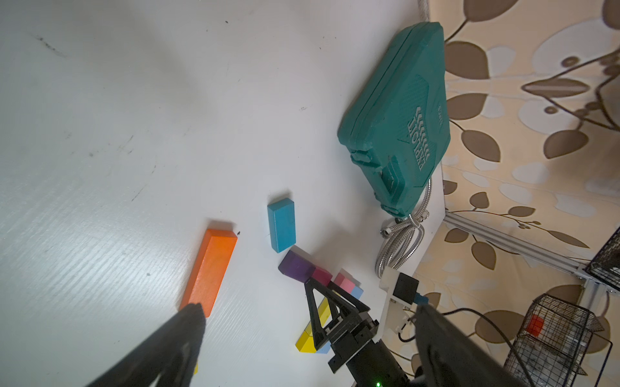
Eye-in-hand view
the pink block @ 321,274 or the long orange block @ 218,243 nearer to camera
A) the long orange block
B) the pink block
A
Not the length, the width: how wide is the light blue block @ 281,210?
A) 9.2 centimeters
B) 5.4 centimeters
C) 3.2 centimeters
C
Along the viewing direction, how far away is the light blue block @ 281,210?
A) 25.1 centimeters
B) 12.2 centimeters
A
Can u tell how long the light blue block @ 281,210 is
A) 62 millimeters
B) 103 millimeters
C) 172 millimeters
A
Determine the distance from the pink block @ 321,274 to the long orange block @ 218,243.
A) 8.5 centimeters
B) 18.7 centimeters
B
